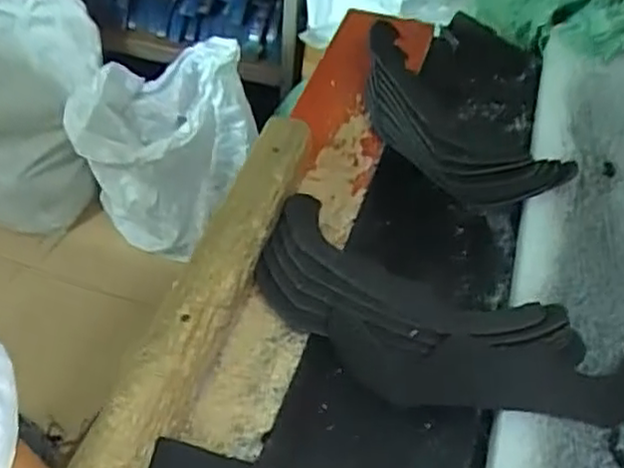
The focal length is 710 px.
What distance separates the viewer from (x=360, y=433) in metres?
0.486

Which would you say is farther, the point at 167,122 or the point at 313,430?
the point at 167,122

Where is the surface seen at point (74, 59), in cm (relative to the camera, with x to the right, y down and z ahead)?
(-52.8, -38.7, 156.7)

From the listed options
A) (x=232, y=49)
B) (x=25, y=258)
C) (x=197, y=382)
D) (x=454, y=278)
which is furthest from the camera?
(x=25, y=258)

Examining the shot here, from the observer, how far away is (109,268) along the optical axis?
1771 mm

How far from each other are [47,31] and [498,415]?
1.409 meters

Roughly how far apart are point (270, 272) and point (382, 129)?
0.226m

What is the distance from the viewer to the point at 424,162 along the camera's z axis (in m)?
0.688

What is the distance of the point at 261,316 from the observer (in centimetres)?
53.5

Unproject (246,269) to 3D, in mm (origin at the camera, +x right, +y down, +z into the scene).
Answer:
(-50, 27, 540)

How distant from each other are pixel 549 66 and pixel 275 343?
51.2cm

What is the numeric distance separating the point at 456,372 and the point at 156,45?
4.235 feet

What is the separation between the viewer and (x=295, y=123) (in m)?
0.636

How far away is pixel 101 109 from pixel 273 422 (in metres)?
1.289

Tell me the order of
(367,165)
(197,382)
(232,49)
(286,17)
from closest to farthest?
(197,382), (367,165), (232,49), (286,17)

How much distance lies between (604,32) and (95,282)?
4.428ft

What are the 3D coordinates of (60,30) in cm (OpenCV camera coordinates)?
(-55.2, -44.6, 154.9)

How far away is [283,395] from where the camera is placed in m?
0.491

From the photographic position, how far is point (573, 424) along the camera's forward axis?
462mm

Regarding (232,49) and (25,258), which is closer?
(232,49)

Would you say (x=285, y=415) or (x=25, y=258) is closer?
(x=285, y=415)

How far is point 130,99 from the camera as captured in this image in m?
1.621

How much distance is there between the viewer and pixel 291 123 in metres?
0.632
